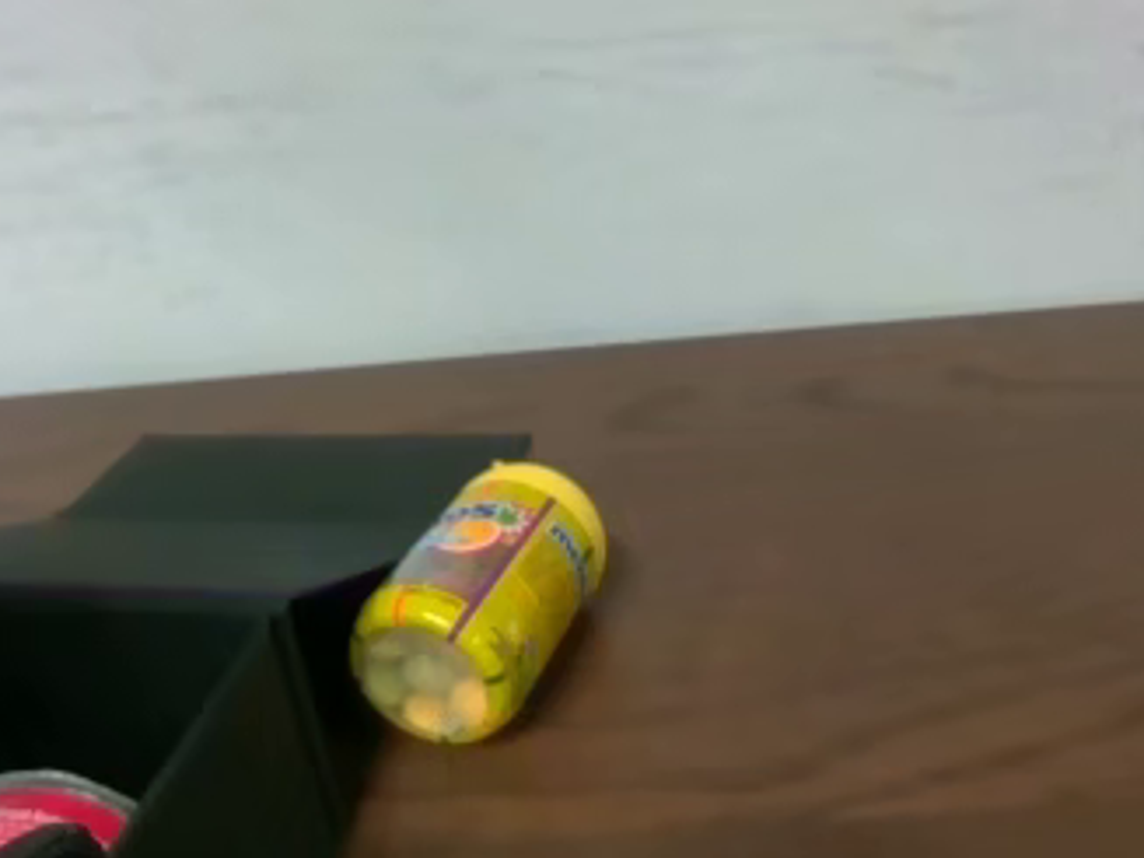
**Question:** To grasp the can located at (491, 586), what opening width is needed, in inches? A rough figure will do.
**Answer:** 2 inches

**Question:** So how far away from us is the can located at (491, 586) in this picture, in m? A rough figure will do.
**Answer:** 0.34 meters

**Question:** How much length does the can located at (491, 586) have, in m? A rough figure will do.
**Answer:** 0.10 meters

